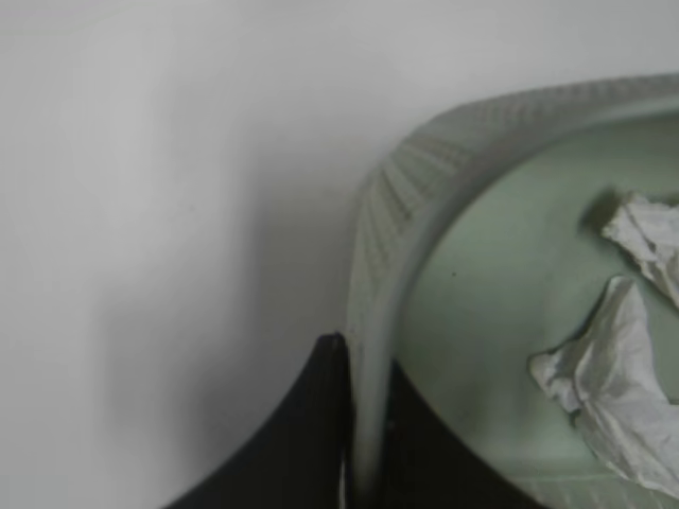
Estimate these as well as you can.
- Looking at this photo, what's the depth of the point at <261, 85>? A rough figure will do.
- Roughly 7 in.
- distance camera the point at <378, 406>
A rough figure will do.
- Roughly 3 in.
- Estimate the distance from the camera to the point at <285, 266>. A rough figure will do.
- Roughly 7 in.
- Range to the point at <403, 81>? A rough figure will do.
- Roughly 7 in.
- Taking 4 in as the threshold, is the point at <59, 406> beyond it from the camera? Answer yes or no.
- Yes.
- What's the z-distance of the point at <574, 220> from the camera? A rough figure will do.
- Roughly 7 in.
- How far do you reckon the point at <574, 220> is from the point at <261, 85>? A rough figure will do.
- Roughly 5 in.
